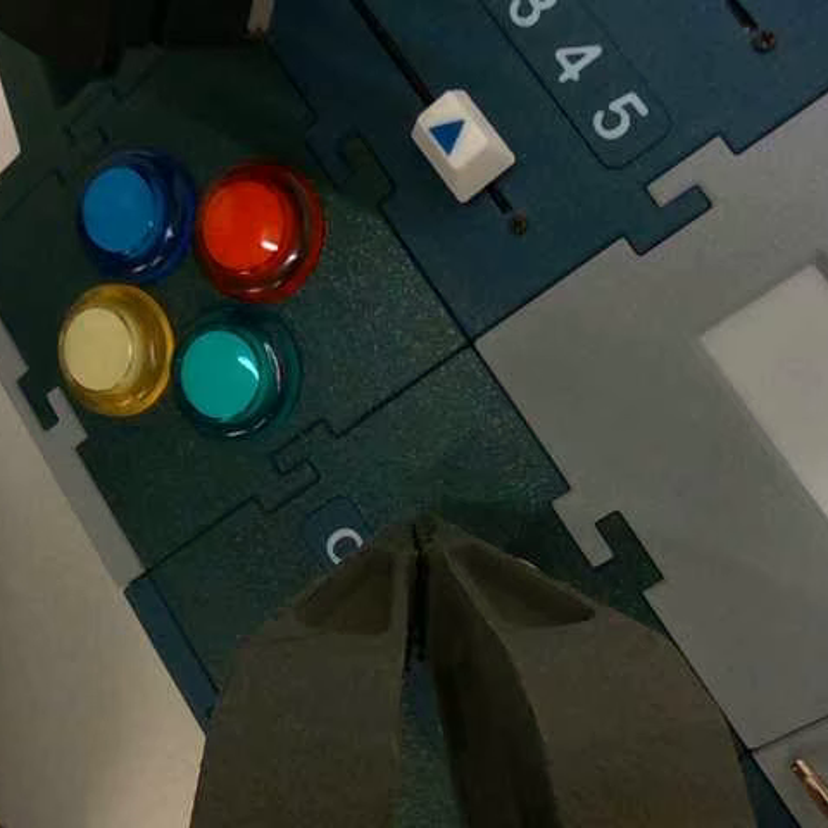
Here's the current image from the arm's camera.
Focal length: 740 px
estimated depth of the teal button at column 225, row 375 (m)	0.17
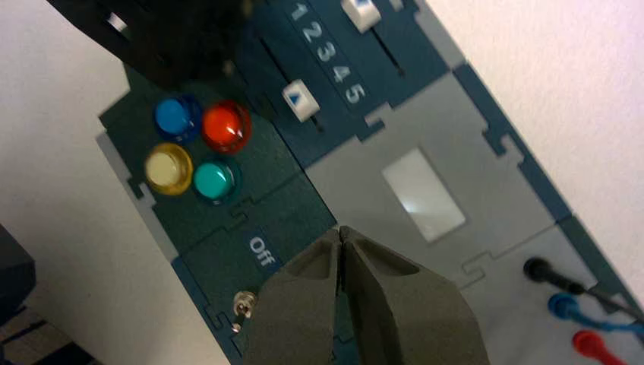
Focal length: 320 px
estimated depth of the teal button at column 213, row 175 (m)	0.20
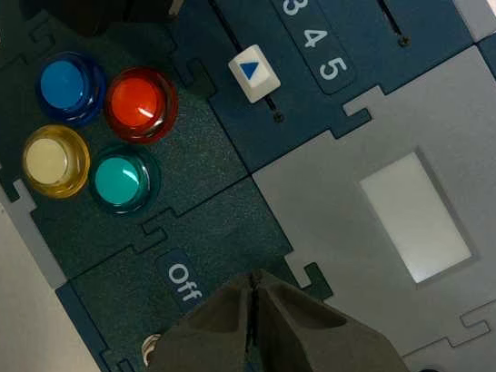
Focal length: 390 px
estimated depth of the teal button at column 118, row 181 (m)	0.16
